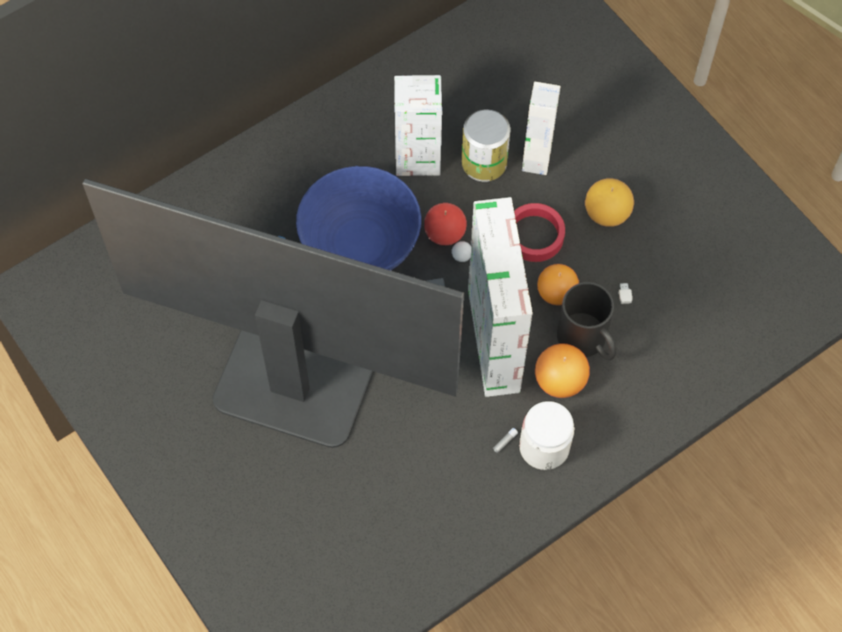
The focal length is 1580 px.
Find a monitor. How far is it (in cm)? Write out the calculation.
Pixel: (284, 313)
Edge pixels: (121, 287), (457, 388)
Size in pixels = √((457 − 121)² + (388 − 287)²) = 351 px
Real size ≈ 52.0 cm
Depth = focal length × real size ÷ size in pixels = 1580 × 52.0 ÷ 351 = 234.1 cm
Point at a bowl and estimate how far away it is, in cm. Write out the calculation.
Pixel: (360, 216)
Edge pixels: (304, 195), (420, 230)
Size in pixels = √((420 − 304)² + (230 − 195)²) = 121 px
Real size ≈ 19.3 cm
Depth = focal length × real size ÷ size in pixels = 1580 × 19.3 ÷ 121 = 252.0 cm
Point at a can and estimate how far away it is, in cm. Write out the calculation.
Pixel: (485, 145)
Edge pixels: (481, 181), (488, 110)
Size in pixels = √((488 − 481)² + (181 − 110)²) = 71 px
Real size ≈ 12.2 cm
Depth = focal length × real size ÷ size in pixels = 1580 × 12.2 ÷ 71 = 271.5 cm
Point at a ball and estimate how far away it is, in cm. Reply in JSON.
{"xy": [461, 251], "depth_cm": 251.9}
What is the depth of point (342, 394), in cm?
243.3
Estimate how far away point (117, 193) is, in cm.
205.7
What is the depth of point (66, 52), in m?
2.28
